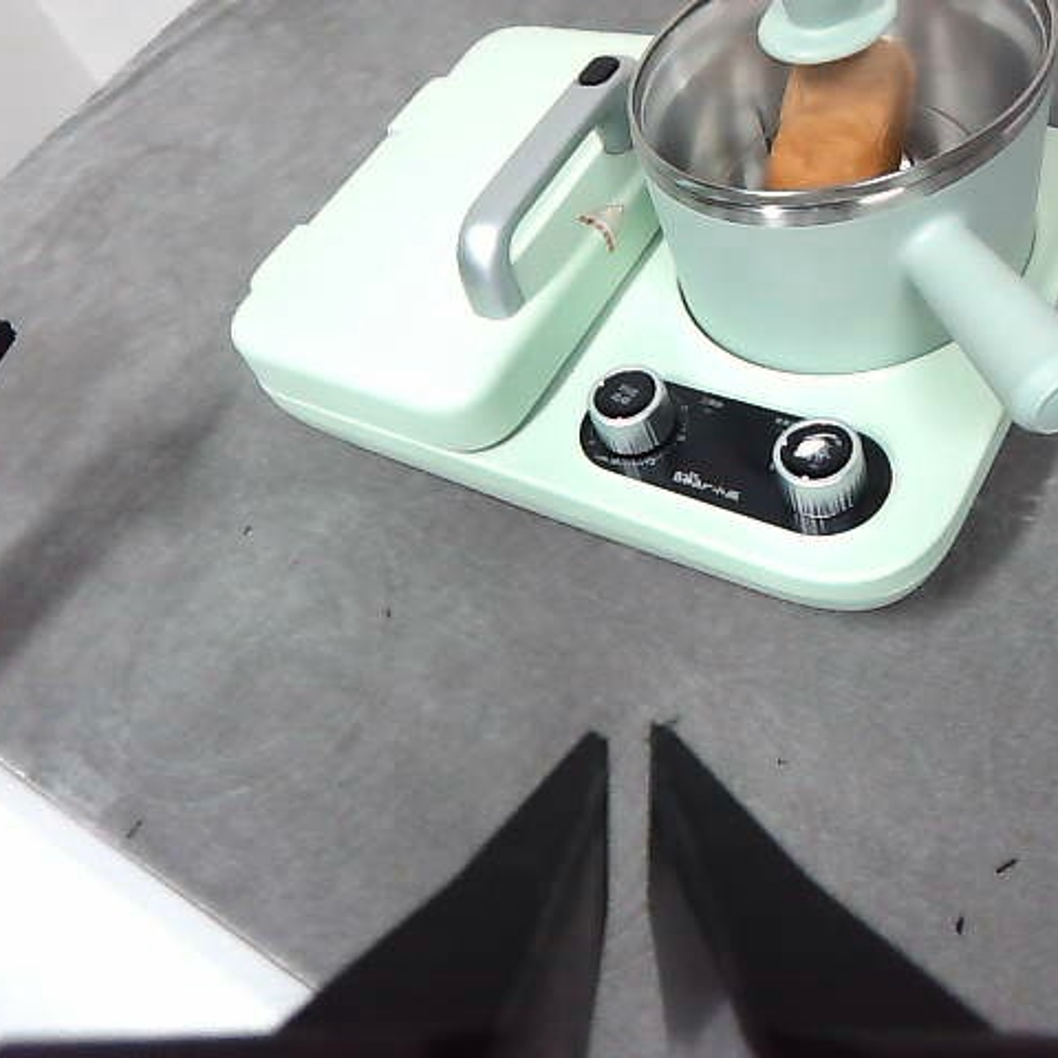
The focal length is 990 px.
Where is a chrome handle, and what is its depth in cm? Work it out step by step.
Position in the image: (594, 100)
Edge pixels: (469, 296), (631, 60)
Size in the image = √((631 - 469)² + (296 - 60)²) = 286 px
Real size ≈ 13.1 cm
Depth = focal length × real size / size in the image = 990 × 13.1 / 286 = 45.3 cm
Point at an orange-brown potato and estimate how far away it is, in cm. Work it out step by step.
Position in the image: (843, 126)
Edge pixels: (783, 105), (906, 129)
Size in the image = √((906 - 783)² + (129 - 105)²) = 125 px
Real size ≈ 4.8 cm
Depth = focal length × real size / size in the image = 990 × 4.8 / 125 = 38.0 cm
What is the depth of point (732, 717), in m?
0.398
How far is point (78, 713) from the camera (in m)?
0.489
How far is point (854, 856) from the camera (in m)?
0.357
